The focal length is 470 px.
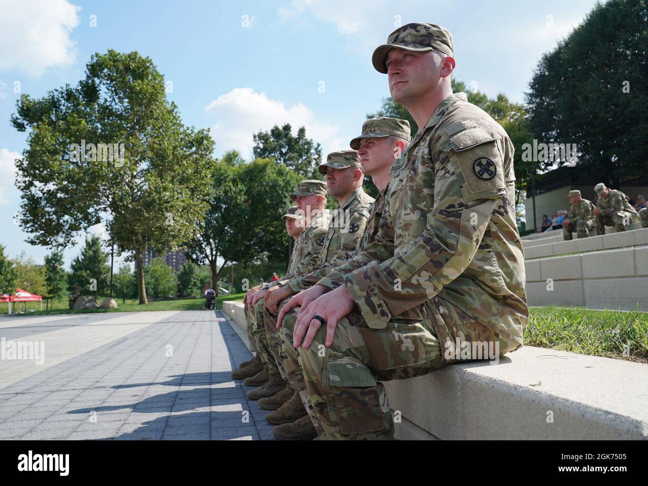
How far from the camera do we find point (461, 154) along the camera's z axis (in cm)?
215

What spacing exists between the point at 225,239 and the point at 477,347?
4199 centimetres

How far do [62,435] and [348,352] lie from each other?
294cm

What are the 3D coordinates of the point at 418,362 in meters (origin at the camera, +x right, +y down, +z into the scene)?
(0.43, 0.54, 2.13)

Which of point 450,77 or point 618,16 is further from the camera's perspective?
point 618,16

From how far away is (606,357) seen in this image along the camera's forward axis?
2.68 meters

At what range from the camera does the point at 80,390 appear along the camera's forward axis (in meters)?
5.60

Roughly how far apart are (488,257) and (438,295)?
301 mm

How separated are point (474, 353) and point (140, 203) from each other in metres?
29.7

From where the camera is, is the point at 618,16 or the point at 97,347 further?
the point at 618,16

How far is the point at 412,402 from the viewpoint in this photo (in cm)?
273

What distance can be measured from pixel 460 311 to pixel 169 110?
33.9 meters

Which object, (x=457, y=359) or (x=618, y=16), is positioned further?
(x=618, y=16)

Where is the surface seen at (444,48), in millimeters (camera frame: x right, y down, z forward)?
(684, -1107, 2674)

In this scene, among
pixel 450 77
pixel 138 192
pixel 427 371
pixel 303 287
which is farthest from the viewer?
pixel 138 192

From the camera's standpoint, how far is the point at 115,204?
29514 millimetres

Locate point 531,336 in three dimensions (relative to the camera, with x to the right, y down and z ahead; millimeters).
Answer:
(1690, 762, 3831)

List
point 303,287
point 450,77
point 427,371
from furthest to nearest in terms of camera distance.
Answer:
point 303,287 → point 450,77 → point 427,371

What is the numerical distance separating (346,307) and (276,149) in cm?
5856

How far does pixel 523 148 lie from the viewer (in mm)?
37810

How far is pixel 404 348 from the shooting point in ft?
6.83

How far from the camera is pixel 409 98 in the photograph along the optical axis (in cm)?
275

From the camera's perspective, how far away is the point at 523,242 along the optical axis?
2066 centimetres
